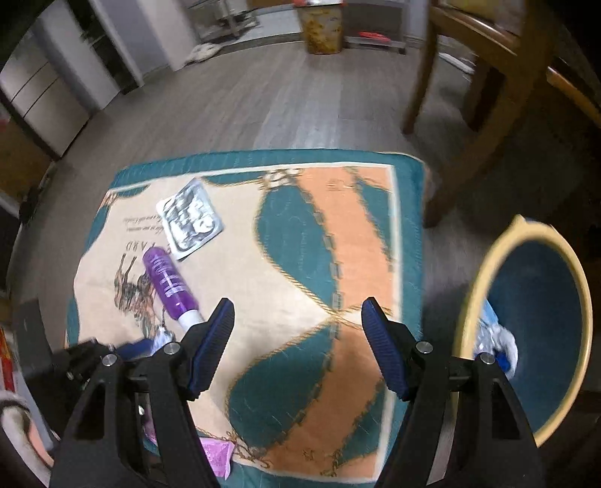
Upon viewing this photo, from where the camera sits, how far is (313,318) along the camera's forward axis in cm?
19.5

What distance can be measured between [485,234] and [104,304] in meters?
0.753

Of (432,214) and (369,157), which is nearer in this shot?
(369,157)

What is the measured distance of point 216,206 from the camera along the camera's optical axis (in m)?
0.260

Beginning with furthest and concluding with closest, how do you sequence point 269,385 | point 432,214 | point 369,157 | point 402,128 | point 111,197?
point 402,128
point 432,214
point 111,197
point 369,157
point 269,385

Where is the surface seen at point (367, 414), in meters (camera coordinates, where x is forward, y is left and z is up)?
(0.151, -0.058, -0.143)

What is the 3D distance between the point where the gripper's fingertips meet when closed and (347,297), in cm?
7.9

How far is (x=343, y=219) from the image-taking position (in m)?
0.224

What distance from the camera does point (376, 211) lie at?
8.65 inches

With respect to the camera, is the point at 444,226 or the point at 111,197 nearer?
the point at 111,197

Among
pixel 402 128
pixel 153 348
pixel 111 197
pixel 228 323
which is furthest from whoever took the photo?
pixel 402 128

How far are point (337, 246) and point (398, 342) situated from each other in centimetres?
14.0

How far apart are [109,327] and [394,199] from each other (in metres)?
0.389

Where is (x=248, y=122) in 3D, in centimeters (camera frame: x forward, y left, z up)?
(67.6, 16.5, 40.8)

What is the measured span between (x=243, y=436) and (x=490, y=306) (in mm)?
434

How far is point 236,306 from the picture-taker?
211 millimetres

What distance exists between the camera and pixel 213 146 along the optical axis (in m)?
0.657

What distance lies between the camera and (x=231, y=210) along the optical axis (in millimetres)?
254

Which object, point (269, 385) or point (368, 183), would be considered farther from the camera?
point (368, 183)

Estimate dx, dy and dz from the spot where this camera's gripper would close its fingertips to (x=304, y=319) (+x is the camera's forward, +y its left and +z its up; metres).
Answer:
(0.067, -0.005, -0.028)

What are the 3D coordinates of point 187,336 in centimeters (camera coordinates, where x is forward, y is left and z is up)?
(8.3, 4.6, -3.8)

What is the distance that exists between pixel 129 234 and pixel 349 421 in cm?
35.8

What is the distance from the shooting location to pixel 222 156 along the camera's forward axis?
0.942ft

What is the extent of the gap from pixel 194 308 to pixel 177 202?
0.472 feet

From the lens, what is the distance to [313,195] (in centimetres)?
24.1

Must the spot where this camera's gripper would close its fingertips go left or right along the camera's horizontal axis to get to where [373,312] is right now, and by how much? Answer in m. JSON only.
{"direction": "right", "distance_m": 0.035}

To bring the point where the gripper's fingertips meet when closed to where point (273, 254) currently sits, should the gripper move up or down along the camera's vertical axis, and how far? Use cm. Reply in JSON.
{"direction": "up", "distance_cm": 2.8}
